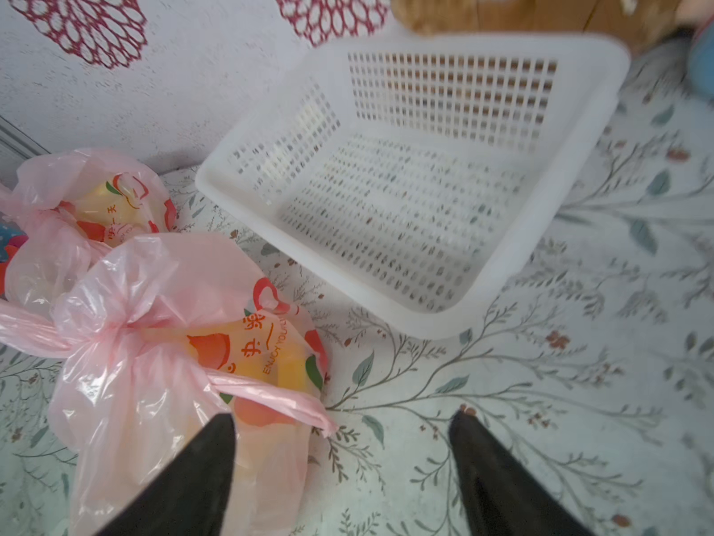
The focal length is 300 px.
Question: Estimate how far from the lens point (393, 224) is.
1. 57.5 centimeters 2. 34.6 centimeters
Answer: 2.

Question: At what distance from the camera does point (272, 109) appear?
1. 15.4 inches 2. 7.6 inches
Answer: 1.

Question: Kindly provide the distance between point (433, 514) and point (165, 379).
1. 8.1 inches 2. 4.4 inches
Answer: 1.

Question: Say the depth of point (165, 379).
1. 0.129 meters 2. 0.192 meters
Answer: 2.

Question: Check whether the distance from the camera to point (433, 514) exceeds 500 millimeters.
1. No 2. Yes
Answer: 1.

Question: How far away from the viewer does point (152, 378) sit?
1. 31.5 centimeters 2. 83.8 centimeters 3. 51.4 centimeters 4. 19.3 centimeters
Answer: 4.

